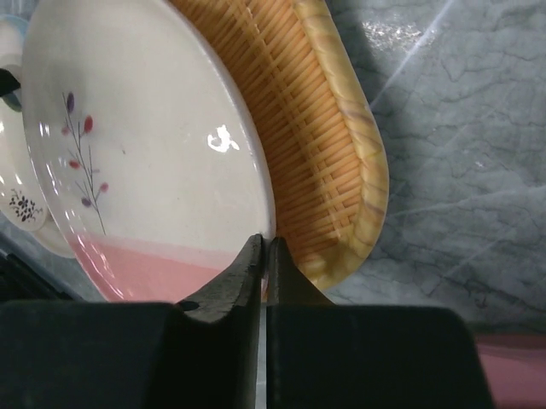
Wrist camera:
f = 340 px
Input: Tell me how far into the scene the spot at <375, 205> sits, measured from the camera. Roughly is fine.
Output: 0.13 m
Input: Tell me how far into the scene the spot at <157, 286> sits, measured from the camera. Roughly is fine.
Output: 0.21 m
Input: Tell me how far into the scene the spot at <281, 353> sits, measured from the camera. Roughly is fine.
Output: 0.03 m
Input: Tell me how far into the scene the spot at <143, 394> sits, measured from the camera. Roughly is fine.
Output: 0.03 m
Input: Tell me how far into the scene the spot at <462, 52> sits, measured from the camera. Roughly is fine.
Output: 0.12 m
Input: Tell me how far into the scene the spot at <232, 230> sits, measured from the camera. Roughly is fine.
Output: 0.16 m
